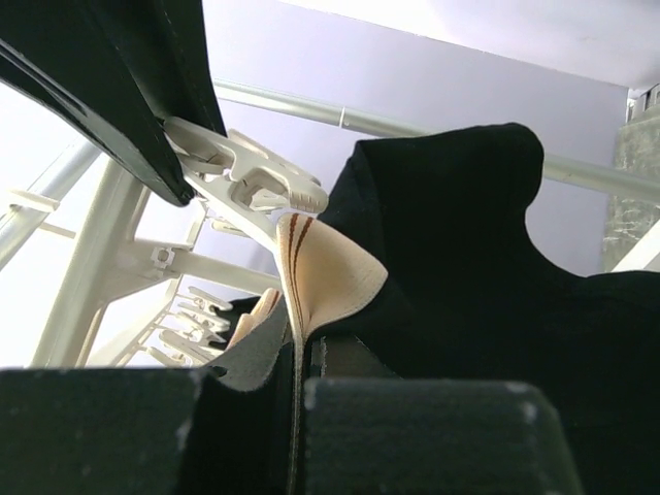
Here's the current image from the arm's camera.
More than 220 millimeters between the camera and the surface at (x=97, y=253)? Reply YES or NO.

NO

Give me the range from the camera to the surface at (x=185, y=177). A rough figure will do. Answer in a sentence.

The picture puts the surface at (x=185, y=177) at a depth of 115 millimeters.

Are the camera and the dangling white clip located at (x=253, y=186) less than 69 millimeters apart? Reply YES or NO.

NO

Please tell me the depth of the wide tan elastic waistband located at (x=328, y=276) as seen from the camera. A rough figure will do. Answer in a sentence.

From the lens, the wide tan elastic waistband located at (x=328, y=276) is about 108 millimeters away.

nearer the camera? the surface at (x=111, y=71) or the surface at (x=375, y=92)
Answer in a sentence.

Between the surface at (x=111, y=71) and the surface at (x=375, y=92), the lens is nearest to the surface at (x=111, y=71).

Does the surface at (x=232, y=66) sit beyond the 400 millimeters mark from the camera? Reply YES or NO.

YES

